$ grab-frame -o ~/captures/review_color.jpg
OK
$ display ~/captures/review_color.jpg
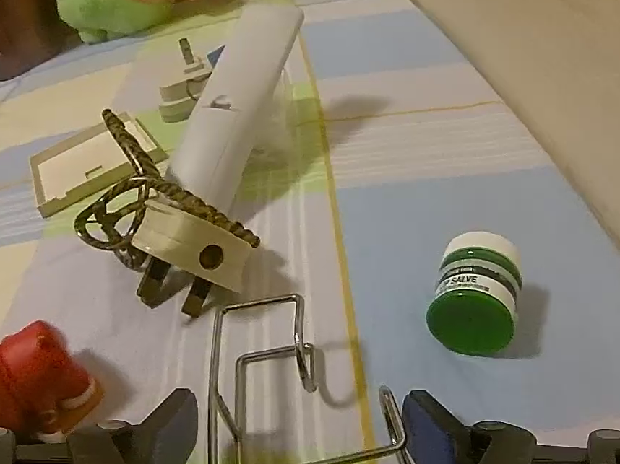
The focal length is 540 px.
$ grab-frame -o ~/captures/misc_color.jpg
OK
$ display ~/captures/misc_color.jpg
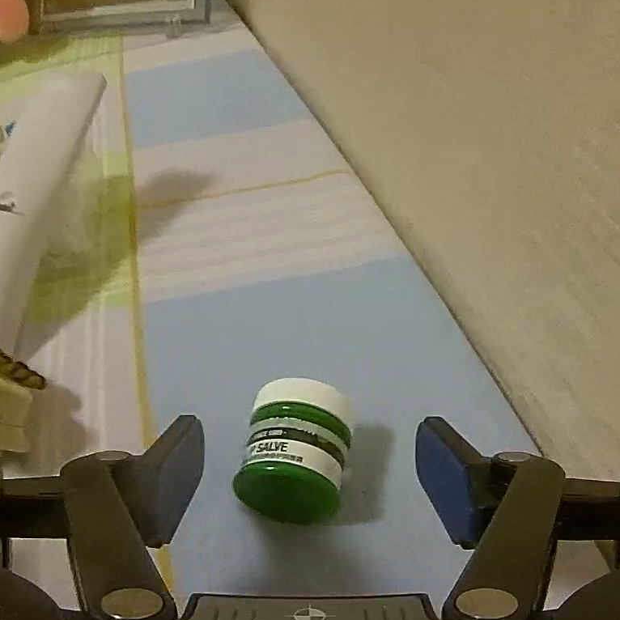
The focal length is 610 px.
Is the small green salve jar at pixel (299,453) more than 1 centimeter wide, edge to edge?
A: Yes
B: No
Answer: A
